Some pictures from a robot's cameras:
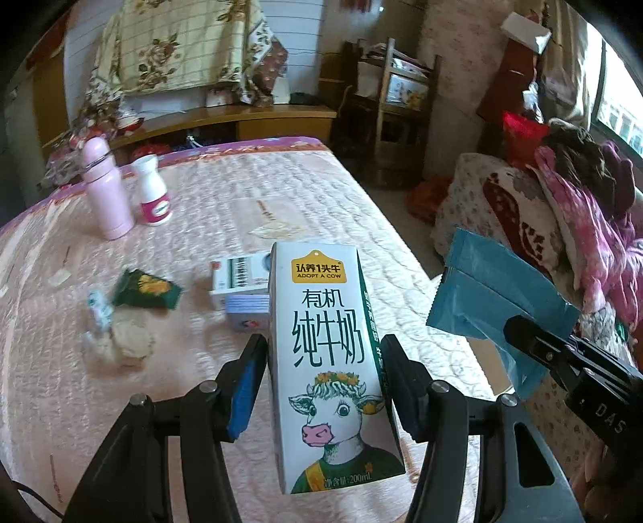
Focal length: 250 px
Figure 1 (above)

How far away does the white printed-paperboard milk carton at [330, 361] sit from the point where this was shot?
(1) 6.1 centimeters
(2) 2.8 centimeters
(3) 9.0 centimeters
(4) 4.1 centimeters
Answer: 3
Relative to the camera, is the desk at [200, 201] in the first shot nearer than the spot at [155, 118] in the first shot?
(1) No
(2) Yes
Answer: 2
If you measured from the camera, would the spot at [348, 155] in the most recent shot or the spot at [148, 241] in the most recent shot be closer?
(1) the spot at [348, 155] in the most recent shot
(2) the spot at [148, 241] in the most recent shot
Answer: 2
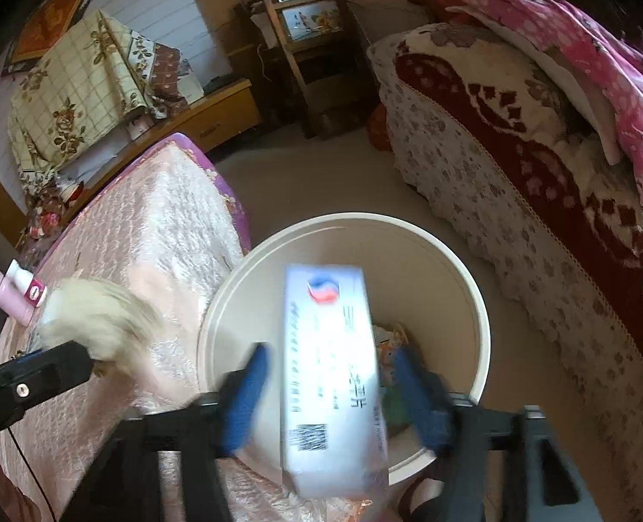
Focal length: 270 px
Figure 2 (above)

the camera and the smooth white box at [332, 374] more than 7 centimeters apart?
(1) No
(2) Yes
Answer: 2
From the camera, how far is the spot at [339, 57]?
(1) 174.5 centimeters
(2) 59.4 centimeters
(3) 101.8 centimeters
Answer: 3
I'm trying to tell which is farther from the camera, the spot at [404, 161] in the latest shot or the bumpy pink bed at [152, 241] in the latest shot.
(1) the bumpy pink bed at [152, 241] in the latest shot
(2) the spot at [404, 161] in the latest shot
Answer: 2
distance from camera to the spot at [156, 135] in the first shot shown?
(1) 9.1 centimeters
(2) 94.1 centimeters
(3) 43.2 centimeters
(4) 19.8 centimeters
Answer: 2
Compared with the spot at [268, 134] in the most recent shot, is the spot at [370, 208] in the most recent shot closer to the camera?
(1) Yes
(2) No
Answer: 1
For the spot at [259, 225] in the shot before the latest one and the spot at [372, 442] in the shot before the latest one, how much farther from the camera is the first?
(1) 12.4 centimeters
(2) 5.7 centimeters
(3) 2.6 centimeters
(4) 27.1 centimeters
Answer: 4
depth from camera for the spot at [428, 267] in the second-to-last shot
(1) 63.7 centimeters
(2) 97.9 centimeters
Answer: 2
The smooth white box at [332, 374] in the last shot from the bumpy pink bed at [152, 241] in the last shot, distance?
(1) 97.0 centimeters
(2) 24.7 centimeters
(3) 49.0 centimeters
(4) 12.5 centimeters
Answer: 2
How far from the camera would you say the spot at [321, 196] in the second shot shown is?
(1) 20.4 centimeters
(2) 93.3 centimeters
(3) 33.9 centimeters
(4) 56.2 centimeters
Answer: 2
